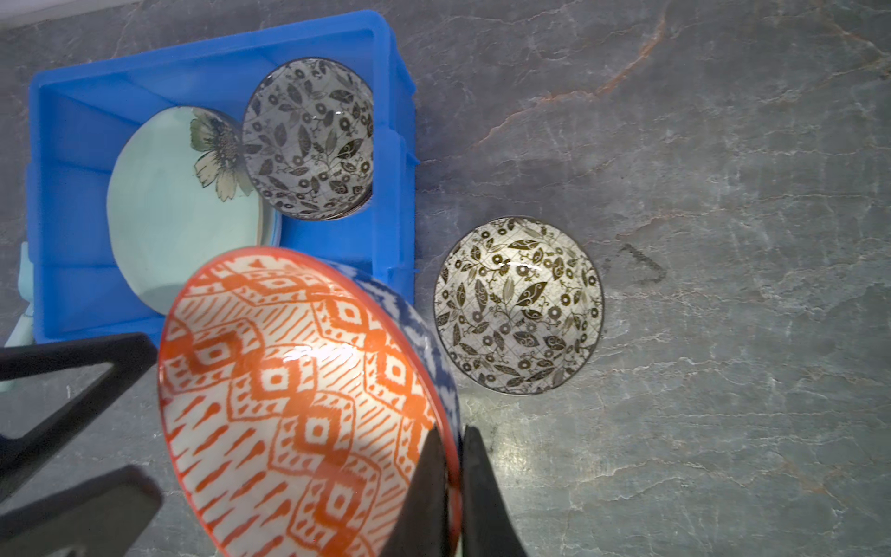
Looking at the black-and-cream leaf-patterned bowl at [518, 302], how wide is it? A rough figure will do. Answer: Looks like 12 cm.
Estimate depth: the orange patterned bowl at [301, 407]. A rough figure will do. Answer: Somewhere near 14 cm.
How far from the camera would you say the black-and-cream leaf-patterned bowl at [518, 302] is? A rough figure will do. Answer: The depth is 27 cm.
